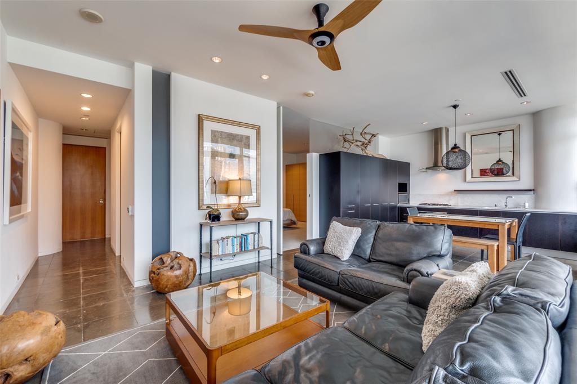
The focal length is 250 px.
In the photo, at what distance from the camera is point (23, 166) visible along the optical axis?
11.0ft

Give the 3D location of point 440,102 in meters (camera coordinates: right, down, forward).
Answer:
(2.85, -1.68, 4.76)

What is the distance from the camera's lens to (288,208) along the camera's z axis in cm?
1029

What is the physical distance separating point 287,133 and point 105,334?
5.72 meters

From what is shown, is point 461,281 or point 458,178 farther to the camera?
point 458,178

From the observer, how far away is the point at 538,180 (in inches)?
209

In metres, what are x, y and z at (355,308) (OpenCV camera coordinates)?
(0.66, 1.14, 2.50)

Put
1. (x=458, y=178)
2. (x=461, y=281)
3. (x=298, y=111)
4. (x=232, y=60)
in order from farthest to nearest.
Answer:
(x=458, y=178) > (x=298, y=111) > (x=232, y=60) > (x=461, y=281)

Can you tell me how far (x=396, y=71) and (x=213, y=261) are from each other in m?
3.84

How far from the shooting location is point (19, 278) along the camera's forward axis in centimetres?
321

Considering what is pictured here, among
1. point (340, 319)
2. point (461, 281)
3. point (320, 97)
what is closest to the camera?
point (461, 281)

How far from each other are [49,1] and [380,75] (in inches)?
145

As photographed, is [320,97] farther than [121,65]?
Yes

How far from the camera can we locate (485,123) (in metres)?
6.10

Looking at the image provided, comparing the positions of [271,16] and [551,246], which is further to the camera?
[551,246]

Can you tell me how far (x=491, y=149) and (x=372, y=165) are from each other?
276 cm

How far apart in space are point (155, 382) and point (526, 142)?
24.8 feet

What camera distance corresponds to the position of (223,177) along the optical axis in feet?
13.1

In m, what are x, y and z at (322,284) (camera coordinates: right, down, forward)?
(0.38, 1.03, 2.86)

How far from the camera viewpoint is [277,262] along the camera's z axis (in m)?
4.41

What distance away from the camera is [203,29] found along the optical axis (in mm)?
2604

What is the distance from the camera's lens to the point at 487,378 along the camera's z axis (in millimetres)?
528

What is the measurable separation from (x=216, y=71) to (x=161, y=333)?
3164 millimetres
